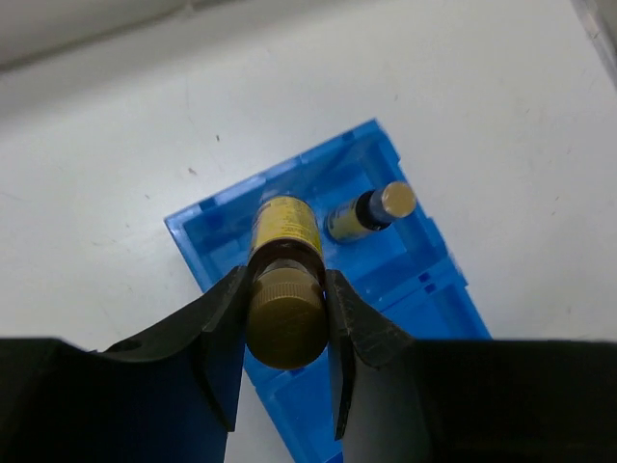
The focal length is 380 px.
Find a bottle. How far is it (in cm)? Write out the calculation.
Pixel: (367, 214)
Opposite edges: (361, 195), (379, 229)
Span in the image = sqrt((379 - 361)**2 + (229 - 195)**2) = 38 px
Real span ~ 3.3 cm
Depth = focal length * real span / span in the image = 380 * 3.3 / 38 = 33.0 cm
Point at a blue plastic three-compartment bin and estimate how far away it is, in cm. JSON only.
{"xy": [412, 280], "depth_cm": 33.0}
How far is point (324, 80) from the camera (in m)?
0.455
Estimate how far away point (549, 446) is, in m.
0.028
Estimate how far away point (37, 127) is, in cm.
39.3
